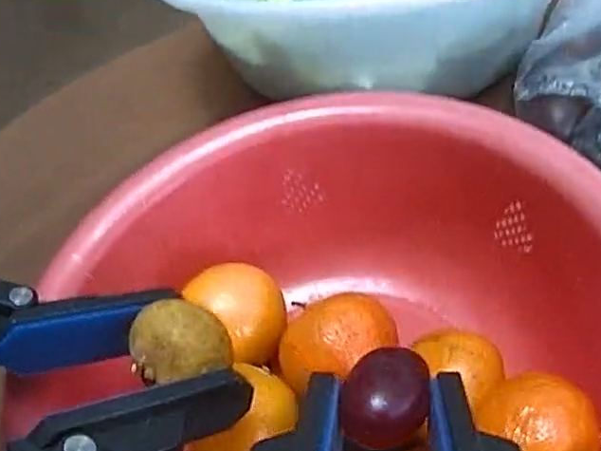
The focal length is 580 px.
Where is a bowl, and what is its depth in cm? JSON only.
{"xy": [456, 36], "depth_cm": 22.9}
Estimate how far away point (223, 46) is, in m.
0.26
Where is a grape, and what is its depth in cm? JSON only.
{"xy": [388, 396], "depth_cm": 11.4}
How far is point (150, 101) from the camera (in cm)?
31.8
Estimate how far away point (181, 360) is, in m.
0.14
